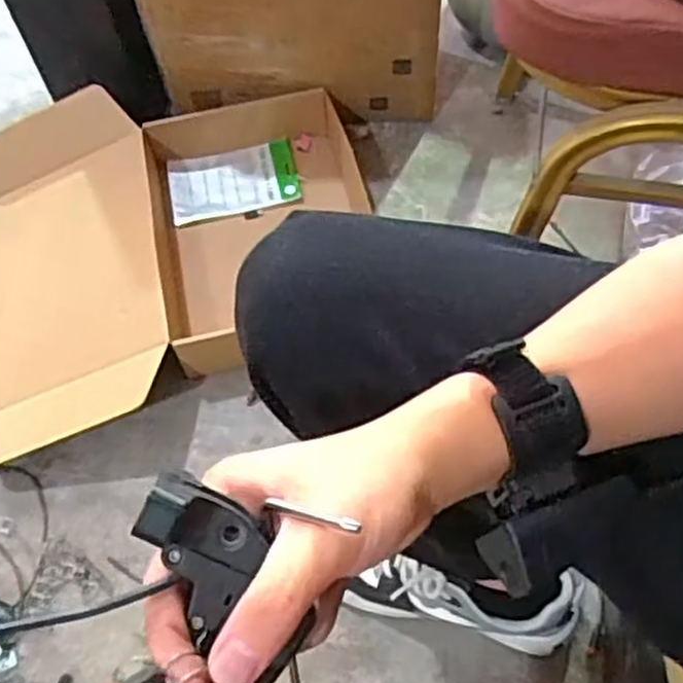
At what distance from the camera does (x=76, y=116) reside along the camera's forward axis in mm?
1064

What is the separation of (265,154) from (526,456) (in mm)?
886

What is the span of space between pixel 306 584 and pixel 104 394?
66.8cm

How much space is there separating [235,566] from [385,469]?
0.065m

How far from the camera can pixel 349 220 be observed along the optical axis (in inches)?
17.38

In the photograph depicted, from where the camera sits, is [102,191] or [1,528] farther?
[102,191]

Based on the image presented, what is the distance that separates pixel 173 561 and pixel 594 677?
2.077ft

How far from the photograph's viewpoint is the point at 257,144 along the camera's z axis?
113.6cm

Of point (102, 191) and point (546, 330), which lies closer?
point (546, 330)

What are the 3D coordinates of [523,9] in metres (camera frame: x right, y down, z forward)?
(0.139, -0.256, 0.583)

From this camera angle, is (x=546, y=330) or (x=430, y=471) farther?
(x=546, y=330)

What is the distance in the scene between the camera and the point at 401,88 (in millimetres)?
1116

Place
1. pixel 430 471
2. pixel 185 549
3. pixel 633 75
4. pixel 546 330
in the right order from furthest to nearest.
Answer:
pixel 633 75 > pixel 546 330 > pixel 430 471 > pixel 185 549

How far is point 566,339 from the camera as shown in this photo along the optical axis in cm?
34.1

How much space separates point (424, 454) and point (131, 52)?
2.963 ft

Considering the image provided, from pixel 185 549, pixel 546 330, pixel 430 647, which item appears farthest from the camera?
pixel 430 647

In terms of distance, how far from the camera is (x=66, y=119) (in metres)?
1.065

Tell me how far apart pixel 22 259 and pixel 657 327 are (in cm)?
92.1

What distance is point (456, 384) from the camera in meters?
0.330

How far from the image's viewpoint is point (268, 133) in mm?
1131

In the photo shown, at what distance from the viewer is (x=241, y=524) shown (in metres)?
0.266

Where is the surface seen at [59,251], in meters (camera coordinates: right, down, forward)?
(-0.385, -0.124, 1.046)

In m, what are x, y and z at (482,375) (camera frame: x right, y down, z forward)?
(0.059, 0.014, 0.327)
